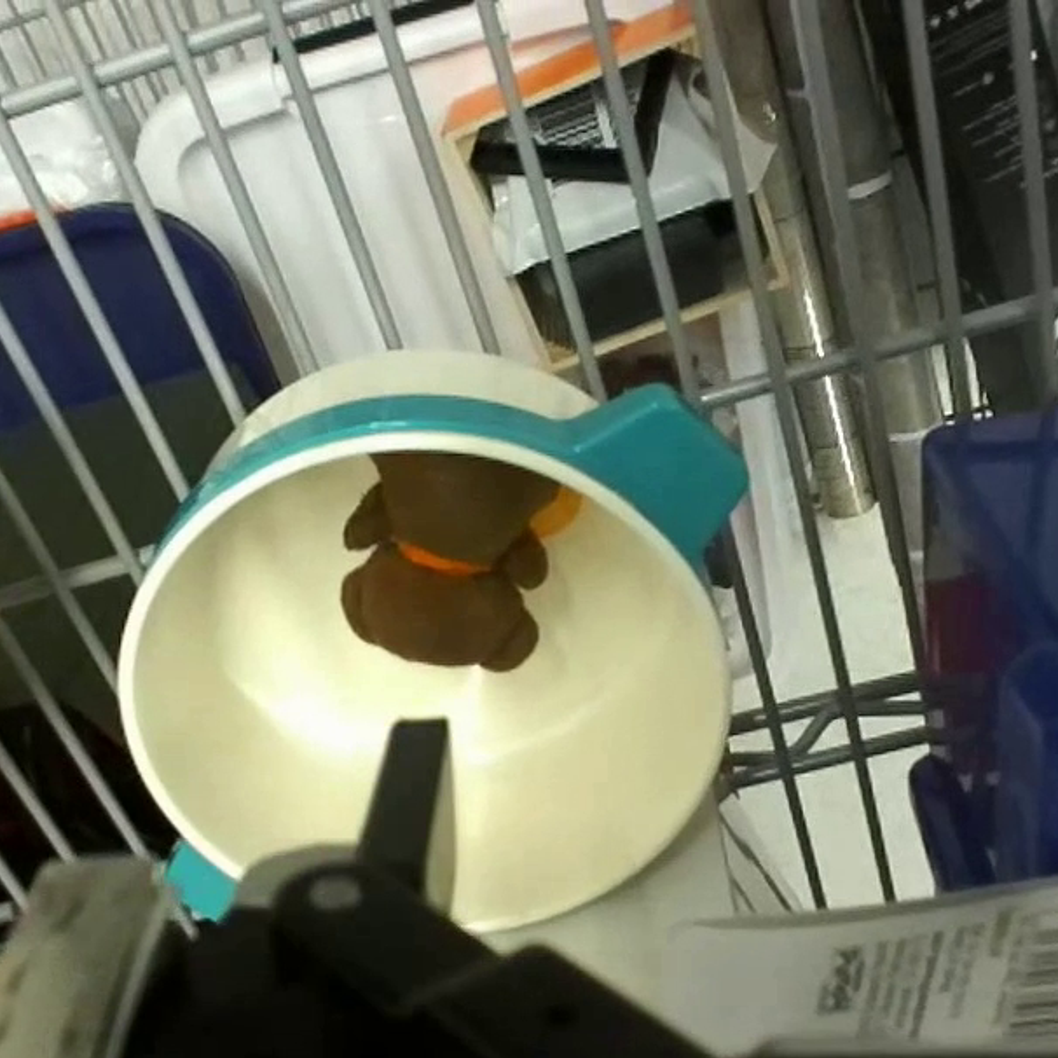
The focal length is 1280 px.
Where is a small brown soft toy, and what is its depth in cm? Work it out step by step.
Location: (444, 526)
Opposite edges: (344, 530), (539, 584)
Apparent size = sqrt((539 - 344)**2 + (584 - 530)**2) = 202 px
Actual size ~ 4.5 cm
Distance = focal length * actual size / apparent size = 1280 * 4.5 / 202 = 28.5 cm
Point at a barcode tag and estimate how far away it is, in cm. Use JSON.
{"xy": [1009, 962], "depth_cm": 18.6}
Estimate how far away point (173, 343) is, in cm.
64.7
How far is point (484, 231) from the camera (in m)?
0.636
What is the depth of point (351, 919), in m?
0.108
